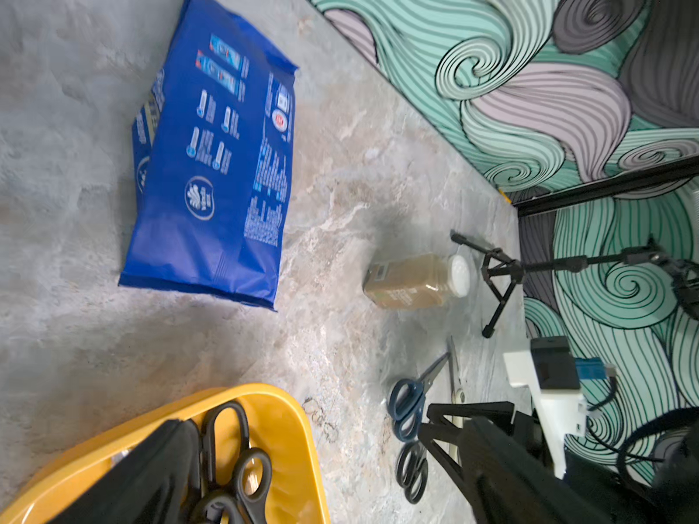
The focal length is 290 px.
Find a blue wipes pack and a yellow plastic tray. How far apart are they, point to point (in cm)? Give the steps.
Blue wipes pack: at (212, 126), depth ~ 20.9 cm
Yellow plastic tray: at (279, 426), depth ~ 21.2 cm
Gap in the image plane ~ 20.7 cm
Depth gap = 21.2 - 20.9 = 0.3 cm
Distance = sqrt(gap in the image plane**2 + depth gap**2) = sqrt(20.7**2 + 0.3**2) = 20.7 cm
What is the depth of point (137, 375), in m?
0.195
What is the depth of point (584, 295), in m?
0.694
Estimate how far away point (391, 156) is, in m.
0.424
